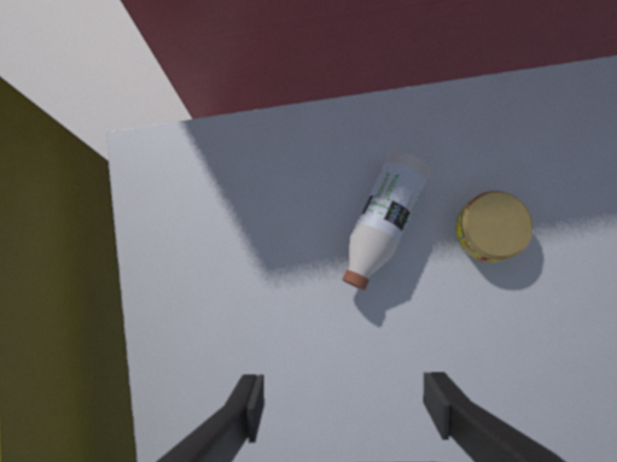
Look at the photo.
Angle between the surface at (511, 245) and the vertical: 89 deg
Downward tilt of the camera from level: 78 deg
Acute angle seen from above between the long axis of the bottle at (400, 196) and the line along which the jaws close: 64 deg
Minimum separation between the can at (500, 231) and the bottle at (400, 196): 5.6 centimetres
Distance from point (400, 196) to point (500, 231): 12.9 centimetres
